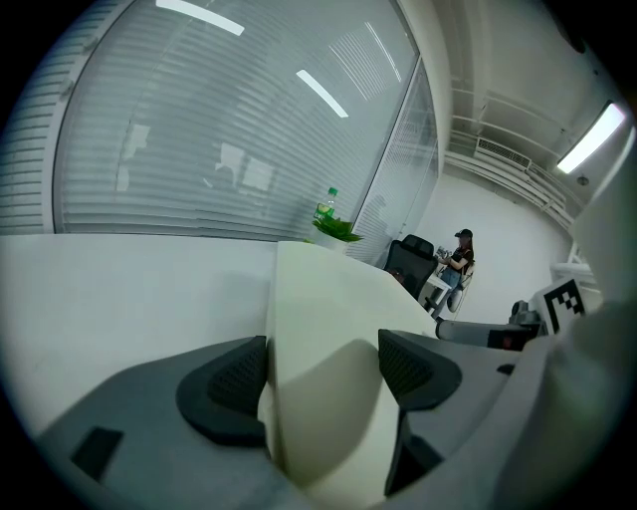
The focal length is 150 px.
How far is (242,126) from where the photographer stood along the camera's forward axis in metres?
0.265

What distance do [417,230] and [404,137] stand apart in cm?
190.6

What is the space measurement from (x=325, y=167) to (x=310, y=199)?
0.134m

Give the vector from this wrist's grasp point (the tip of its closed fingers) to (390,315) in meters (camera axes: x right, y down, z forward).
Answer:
(0.066, 0.009, 0.034)

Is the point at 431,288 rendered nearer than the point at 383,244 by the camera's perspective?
No

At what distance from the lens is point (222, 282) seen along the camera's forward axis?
0.231 metres

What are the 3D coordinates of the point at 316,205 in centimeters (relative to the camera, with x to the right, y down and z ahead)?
(-1.6, -20.0, 57.6)

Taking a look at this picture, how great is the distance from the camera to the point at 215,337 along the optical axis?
146 mm

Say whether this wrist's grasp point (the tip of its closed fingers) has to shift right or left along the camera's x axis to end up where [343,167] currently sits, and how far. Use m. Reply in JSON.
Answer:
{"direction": "right", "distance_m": 0.090}

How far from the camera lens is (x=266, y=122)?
0.296 m

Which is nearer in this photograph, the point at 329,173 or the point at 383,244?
the point at 329,173

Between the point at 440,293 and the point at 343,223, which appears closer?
the point at 343,223

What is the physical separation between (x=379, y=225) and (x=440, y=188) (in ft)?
7.054

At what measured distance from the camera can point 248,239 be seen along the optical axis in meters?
0.442

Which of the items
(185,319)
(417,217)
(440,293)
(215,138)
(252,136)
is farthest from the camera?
(417,217)

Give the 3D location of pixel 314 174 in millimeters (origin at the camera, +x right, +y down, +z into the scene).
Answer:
(-22, -287, 491)

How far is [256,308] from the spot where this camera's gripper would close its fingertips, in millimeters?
155

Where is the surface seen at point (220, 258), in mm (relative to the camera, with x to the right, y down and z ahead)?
(-211, 5, 284)

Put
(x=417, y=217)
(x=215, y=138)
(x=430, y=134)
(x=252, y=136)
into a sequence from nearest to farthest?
(x=215, y=138)
(x=252, y=136)
(x=430, y=134)
(x=417, y=217)

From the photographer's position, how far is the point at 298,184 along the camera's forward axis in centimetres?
47.0

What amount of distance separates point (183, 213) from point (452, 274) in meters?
2.586

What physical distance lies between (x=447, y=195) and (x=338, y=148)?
8.826 feet

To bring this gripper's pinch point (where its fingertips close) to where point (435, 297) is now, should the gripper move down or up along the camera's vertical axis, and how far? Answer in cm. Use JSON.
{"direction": "down", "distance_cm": 48.3}

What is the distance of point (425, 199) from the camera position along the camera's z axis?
1.850 meters

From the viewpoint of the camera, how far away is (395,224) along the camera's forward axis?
134.1cm

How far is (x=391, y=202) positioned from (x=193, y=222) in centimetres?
117.5

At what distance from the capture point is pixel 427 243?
1.265 metres
